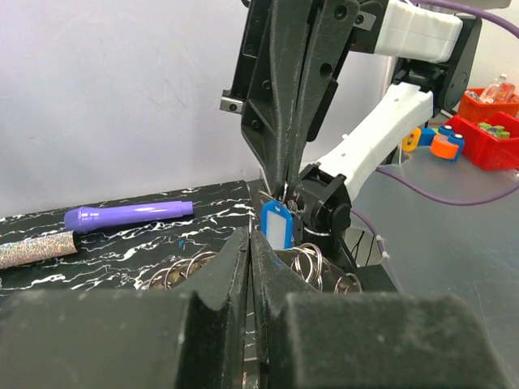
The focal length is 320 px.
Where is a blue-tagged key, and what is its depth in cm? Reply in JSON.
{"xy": [276, 218], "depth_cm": 19.0}
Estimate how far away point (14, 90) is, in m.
0.55
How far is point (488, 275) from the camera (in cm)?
46.5
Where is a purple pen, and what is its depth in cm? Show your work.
Pixel: (85, 219)
Endpoints: (64, 221), (192, 213)
Size in the image = √((192 - 64)² + (221 - 213)²) = 128 px
True size ≈ 23.1 cm
Distance from the camera = focal length · true size / size in the image = 320 · 23.1 / 128 = 57.8 cm
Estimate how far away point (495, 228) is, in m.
0.55
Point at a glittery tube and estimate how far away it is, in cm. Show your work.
Pixel: (58, 245)
Endpoints: (34, 238), (39, 260)
Size in the image = √((39 - 34)² + (260 - 238)²) = 23 px
True size ≈ 3.7 cm
Distance from the camera = focal length · true size / size in the image = 320 · 3.7 / 23 = 51.5 cm
